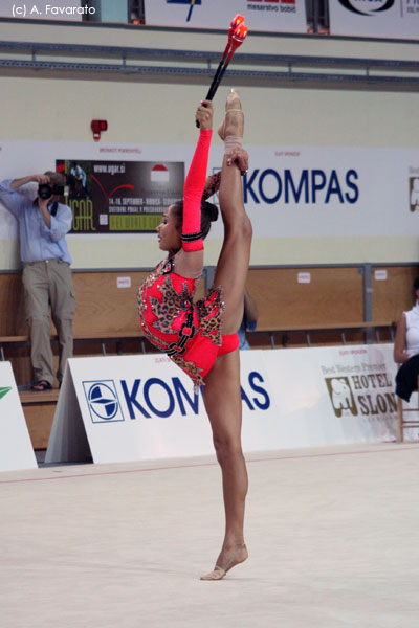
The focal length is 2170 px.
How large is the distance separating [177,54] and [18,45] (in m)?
1.90

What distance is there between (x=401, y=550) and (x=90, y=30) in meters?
11.2

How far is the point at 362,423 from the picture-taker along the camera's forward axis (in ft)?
60.5

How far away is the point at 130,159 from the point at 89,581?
12.0 meters

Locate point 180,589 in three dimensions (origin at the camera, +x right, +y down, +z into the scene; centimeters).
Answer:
(-11, 105, 827)

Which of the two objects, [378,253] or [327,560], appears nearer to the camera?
[327,560]

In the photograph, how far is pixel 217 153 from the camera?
21.1m

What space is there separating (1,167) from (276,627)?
12716mm

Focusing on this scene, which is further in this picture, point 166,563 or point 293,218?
point 293,218

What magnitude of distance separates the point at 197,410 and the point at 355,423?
184 centimetres

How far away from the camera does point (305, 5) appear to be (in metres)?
21.2

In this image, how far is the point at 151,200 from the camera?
20.6 meters

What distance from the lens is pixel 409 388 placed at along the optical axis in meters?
17.7

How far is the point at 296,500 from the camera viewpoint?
12453 millimetres

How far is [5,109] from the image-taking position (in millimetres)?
19484

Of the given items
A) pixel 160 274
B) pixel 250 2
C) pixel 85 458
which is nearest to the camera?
pixel 160 274

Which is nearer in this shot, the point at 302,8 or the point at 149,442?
the point at 149,442

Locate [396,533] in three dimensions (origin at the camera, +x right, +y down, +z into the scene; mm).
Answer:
(889, 1043, 10336)

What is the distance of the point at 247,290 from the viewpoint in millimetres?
20859

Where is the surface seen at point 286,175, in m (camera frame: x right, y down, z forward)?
(0.77, -1.38, 21.66)

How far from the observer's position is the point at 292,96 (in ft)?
71.6

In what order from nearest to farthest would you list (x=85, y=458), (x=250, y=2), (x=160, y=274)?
(x=160, y=274), (x=85, y=458), (x=250, y=2)

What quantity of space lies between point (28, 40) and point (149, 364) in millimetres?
3905
